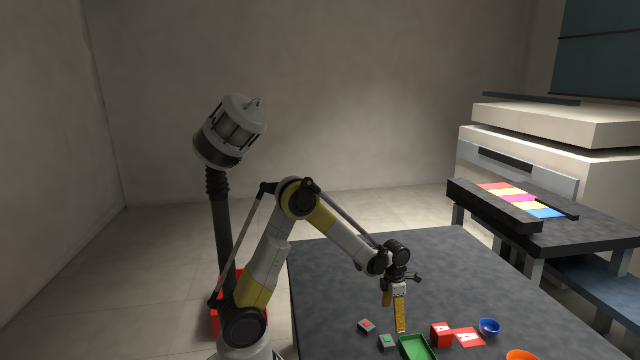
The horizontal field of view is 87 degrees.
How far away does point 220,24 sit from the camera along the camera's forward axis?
445.6cm

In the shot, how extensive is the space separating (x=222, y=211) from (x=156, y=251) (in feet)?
10.371

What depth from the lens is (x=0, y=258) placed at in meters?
2.680

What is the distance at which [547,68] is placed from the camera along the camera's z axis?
4899 millimetres

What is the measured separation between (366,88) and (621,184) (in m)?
3.205

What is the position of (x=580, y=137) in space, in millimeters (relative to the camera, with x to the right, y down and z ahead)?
(2080, -339, 2716)

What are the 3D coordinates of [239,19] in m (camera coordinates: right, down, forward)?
(-1.059, -2.111, 4.474)

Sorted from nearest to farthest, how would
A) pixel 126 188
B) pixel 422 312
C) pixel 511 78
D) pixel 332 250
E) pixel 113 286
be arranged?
pixel 422 312 < pixel 332 250 < pixel 113 286 < pixel 126 188 < pixel 511 78

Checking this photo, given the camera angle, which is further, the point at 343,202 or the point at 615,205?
the point at 343,202

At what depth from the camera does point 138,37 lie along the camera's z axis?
435.1 centimetres

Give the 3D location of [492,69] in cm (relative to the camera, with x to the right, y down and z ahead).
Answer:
(265.9, -170.4, 524.4)

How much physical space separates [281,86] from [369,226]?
7.572ft

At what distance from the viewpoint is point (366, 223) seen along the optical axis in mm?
4269

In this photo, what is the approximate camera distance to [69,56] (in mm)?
3852

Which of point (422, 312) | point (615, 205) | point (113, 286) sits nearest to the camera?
point (422, 312)

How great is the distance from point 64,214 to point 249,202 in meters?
2.203

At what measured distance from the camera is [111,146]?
4730mm

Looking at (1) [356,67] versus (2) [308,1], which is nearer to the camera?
(2) [308,1]

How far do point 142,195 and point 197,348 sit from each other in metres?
3.237

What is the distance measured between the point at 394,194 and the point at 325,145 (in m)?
1.297

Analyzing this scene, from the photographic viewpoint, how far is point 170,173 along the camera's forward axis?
493.5 centimetres

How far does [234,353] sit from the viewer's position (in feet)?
2.984

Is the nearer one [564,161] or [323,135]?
[564,161]
